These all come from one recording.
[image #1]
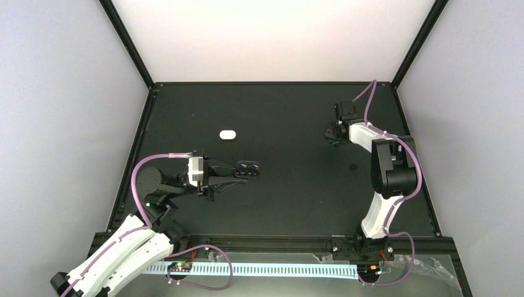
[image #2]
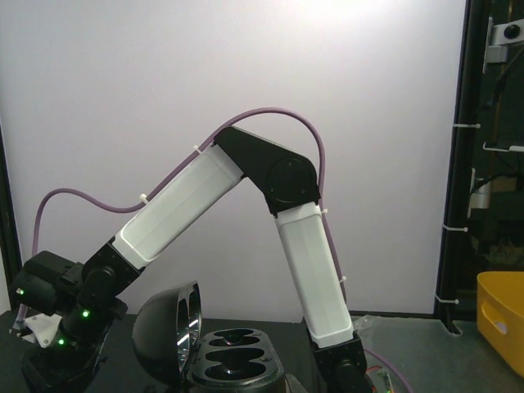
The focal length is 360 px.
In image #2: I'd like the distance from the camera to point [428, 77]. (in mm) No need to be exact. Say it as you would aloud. seven hundred seventeen millimetres
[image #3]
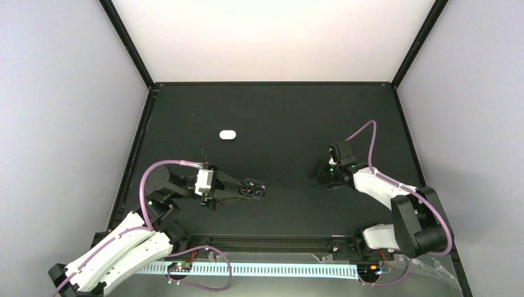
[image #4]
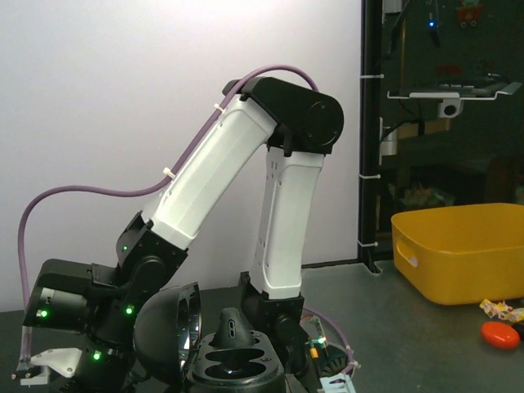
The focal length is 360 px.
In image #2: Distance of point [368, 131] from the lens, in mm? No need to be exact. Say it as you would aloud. seven hundred forty-seven millimetres
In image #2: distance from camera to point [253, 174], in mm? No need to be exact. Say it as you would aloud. three hundred ninety-five millimetres
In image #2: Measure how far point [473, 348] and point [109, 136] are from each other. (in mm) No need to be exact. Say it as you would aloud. eight hundred fifty-eight millimetres
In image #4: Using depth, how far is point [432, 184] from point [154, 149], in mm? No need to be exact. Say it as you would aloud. two thousand seven hundred twenty-one millimetres
